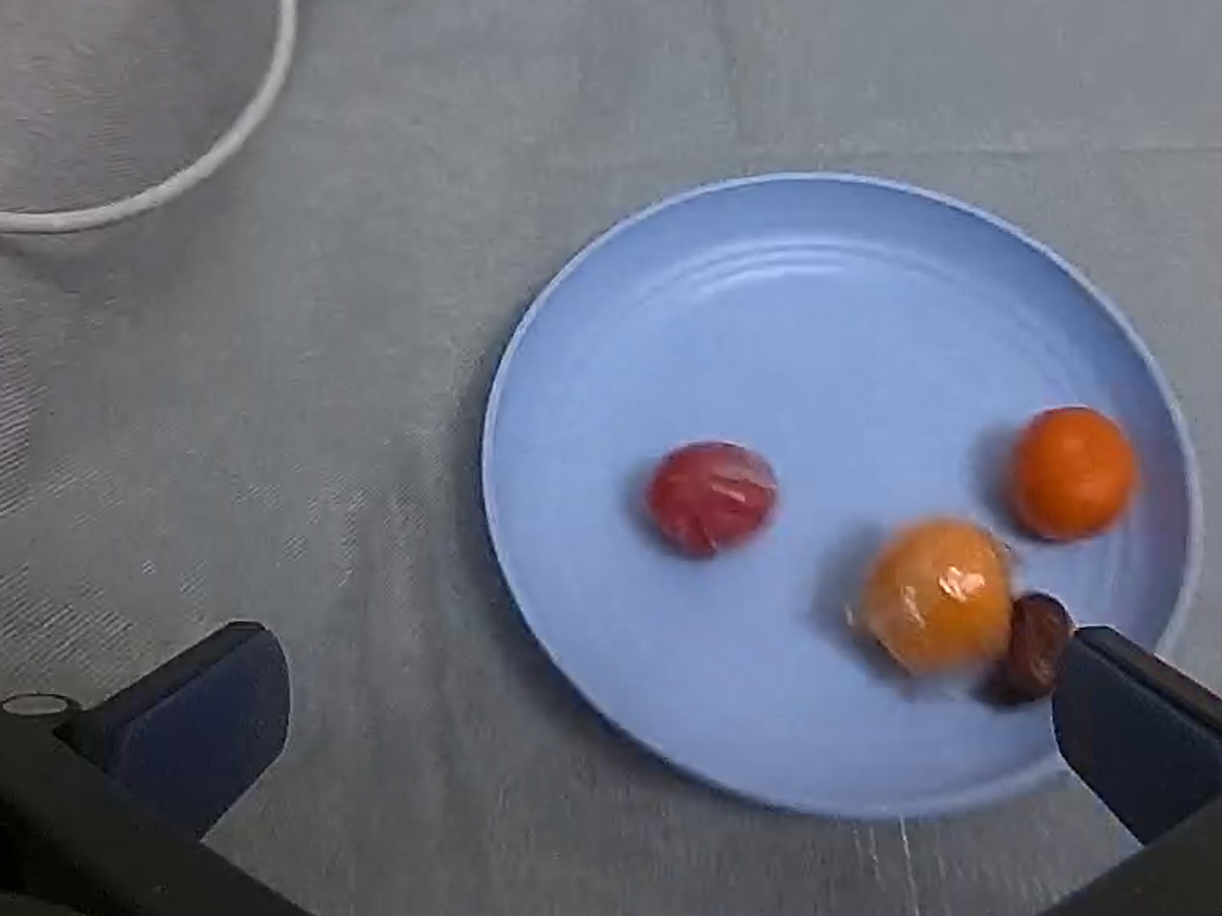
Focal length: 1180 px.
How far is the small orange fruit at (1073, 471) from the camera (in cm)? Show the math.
Actual size ≈ 3.7 cm
Edge pixels: (1073, 408), (1073, 538)
Size in pixels = 538 - 408 = 130 px
Depth = focal length × actual size / size in pixels = 1180 × 3.7 / 130 = 33.6 cm
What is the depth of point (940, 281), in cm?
36.8
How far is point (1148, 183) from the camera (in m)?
0.417
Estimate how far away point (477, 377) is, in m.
0.339
